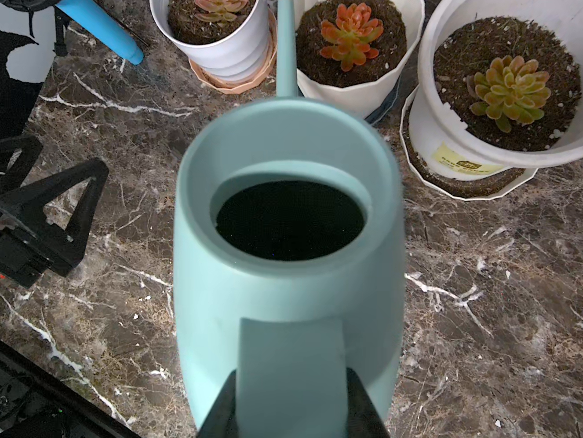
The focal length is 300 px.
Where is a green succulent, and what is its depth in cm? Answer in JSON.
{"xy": [510, 90], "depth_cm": 26.9}
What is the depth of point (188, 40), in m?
0.348
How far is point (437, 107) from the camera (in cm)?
24.5
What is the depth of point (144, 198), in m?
0.444
